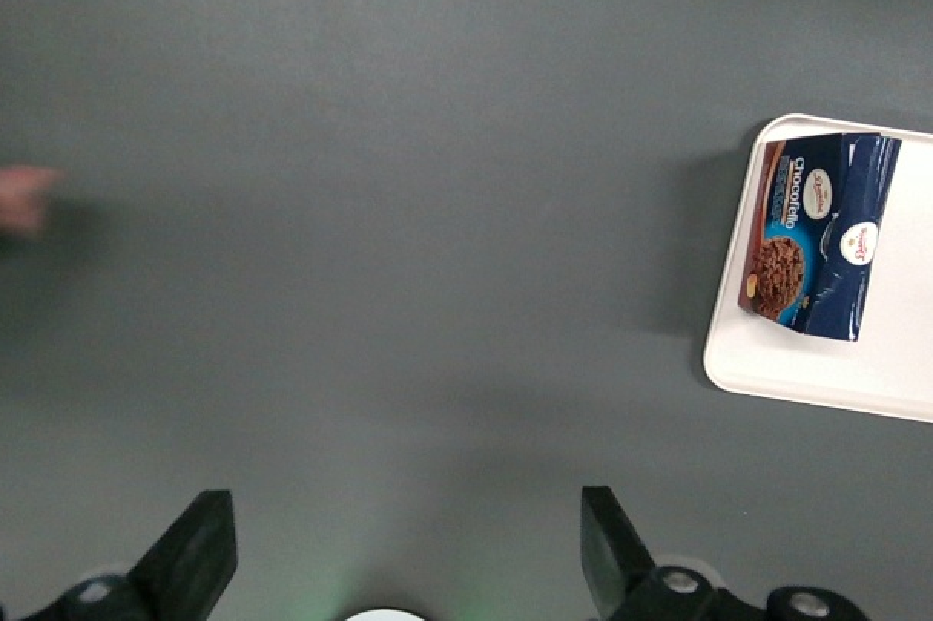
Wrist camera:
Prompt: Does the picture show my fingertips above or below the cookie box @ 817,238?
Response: The fingertips appear below the cookie box @ 817,238 in the picture.

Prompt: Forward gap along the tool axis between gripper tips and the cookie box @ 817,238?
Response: The cookie box @ 817,238: 27.6 centimeters.

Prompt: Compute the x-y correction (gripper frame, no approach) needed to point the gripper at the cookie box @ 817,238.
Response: Shift 28.3 centimeters right and 5.0 centimeters up.

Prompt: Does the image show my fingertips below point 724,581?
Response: No.

